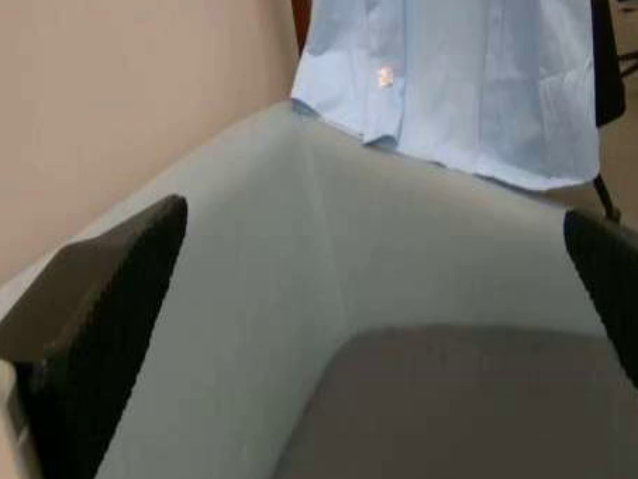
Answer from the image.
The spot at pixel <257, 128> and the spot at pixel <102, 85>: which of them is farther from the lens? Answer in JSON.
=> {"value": "spot at pixel <257, 128>"}
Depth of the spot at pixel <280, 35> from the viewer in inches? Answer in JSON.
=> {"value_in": 39.7}
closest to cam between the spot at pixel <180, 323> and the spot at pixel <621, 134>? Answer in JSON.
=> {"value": "spot at pixel <180, 323>"}
